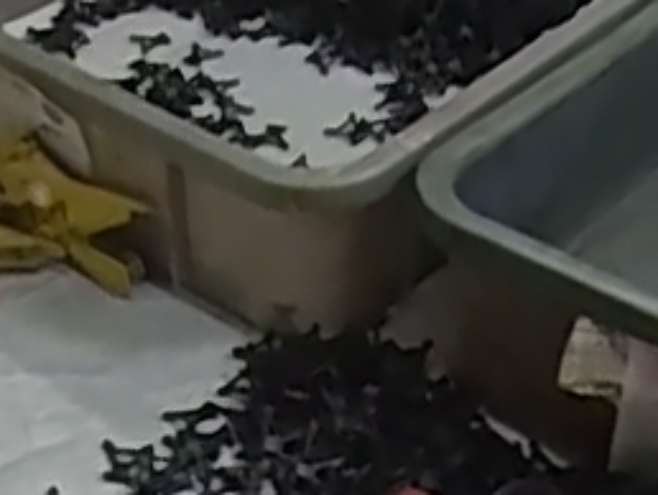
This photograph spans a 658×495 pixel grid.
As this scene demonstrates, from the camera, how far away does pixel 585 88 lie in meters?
0.629

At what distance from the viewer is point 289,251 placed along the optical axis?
0.575m

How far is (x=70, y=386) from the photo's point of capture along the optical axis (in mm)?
609

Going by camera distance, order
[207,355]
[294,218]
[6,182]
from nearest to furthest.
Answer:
[294,218], [207,355], [6,182]

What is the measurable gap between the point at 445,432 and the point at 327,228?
9.5 cm

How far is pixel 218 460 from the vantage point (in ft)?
1.845

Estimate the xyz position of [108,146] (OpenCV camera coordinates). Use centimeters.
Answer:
(-9.8, -4.5, 62.9)

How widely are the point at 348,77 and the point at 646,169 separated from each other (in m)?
0.180

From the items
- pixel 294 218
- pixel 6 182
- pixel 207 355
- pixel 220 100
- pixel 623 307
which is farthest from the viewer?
pixel 220 100

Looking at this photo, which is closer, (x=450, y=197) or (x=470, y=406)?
(x=450, y=197)

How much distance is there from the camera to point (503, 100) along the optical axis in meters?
0.606

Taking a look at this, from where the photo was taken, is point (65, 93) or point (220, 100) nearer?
point (65, 93)

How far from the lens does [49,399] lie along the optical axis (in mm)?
600

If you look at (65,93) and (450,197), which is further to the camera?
(65,93)

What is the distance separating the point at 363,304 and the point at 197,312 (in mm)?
76

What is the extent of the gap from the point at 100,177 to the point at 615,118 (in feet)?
0.800

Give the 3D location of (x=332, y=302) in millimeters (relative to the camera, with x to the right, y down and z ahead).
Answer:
(2, 23, 607)

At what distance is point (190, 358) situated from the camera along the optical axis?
2.009ft

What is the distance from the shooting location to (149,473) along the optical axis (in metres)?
0.560

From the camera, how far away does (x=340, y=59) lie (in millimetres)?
814

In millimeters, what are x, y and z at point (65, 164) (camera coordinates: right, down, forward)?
(-125, -39, 671)

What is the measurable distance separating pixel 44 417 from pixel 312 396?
0.379 ft

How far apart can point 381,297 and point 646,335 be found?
0.171 m
